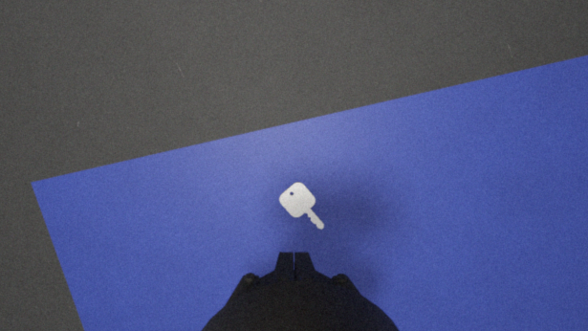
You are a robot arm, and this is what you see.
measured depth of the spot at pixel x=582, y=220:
27 centimeters
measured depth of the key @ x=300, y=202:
25 centimeters
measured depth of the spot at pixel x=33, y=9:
23 centimeters
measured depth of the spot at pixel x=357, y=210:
26 centimeters
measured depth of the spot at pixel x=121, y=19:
23 centimeters
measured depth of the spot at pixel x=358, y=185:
26 centimeters
